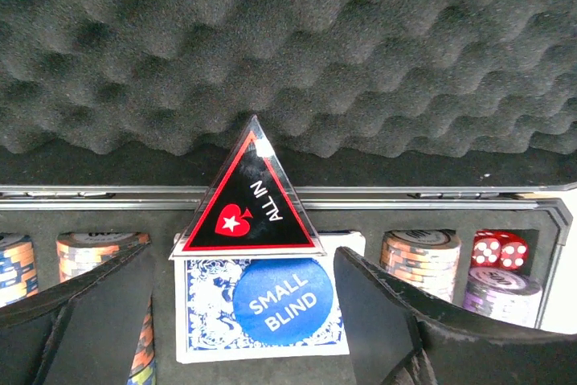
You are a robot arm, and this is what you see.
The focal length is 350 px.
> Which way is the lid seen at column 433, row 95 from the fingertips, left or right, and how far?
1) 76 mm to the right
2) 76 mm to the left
1
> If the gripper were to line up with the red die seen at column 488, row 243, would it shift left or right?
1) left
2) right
2
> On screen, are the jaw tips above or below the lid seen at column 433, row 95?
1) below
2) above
1
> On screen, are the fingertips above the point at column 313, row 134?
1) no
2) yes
1
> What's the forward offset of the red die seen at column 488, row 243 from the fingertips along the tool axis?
26 mm
